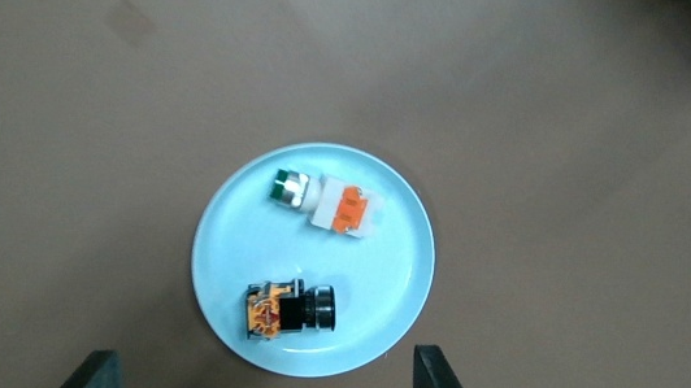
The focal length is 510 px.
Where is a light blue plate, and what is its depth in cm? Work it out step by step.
Pixel: (252, 240)
Opposite edges: (192, 260), (434, 260)
Size in pixels = 434 - 192 = 242 px
Physical size ≈ 18.5 cm
Depth = focal length * physical size / size in pixels = 510 * 18.5 / 242 = 39.0 cm
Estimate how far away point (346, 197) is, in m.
0.361
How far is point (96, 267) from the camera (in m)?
0.378
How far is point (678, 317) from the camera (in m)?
0.437
